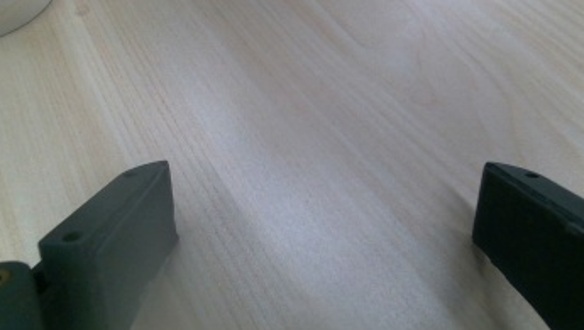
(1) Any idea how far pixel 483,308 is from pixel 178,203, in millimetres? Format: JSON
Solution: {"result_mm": 87}
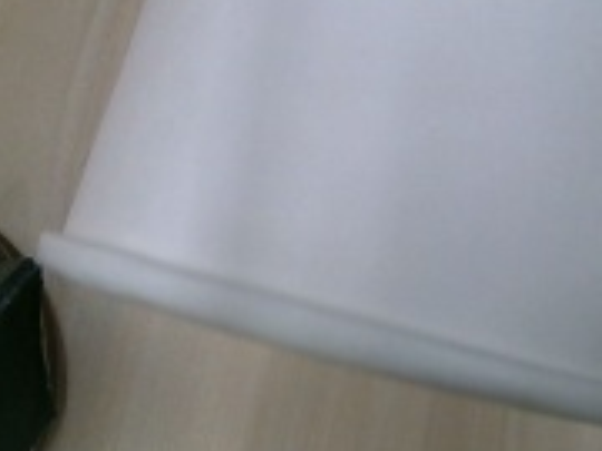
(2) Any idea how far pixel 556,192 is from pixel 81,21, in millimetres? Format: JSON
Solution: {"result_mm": 197}
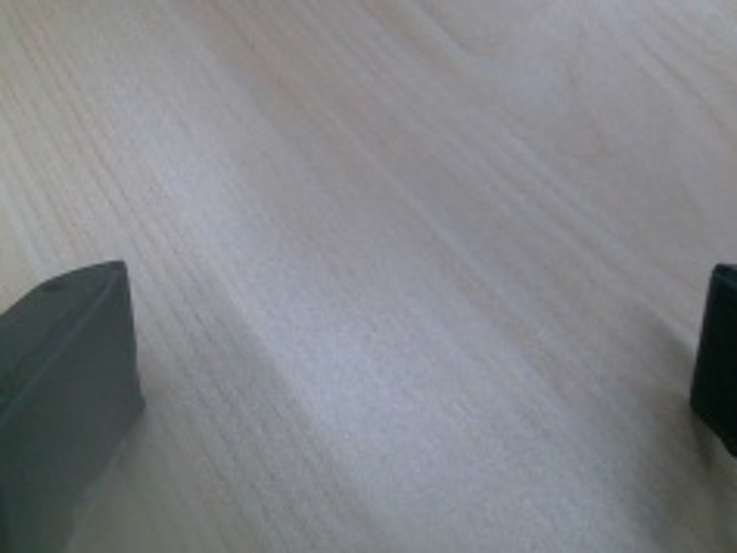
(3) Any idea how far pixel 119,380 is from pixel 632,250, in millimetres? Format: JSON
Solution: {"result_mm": 84}
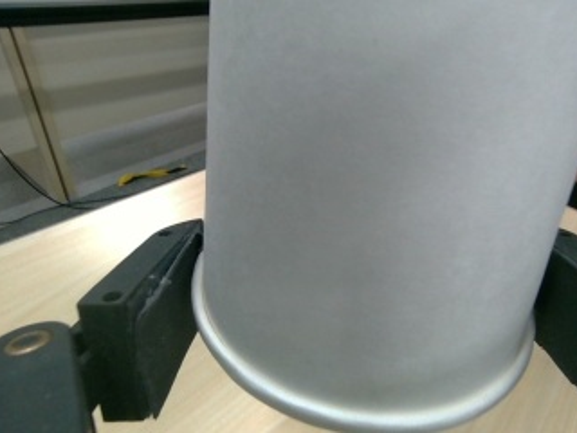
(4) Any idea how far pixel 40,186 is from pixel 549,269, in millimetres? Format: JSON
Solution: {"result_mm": 1663}
